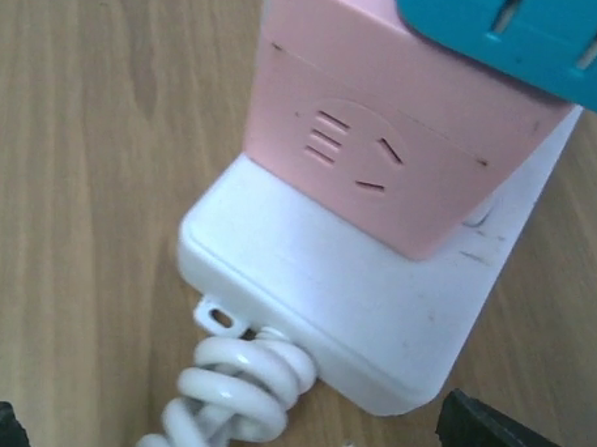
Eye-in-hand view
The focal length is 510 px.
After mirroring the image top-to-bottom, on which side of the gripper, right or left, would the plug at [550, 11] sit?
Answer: right
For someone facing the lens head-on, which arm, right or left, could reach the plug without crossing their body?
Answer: left
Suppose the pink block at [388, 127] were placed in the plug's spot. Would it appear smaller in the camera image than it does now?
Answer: no
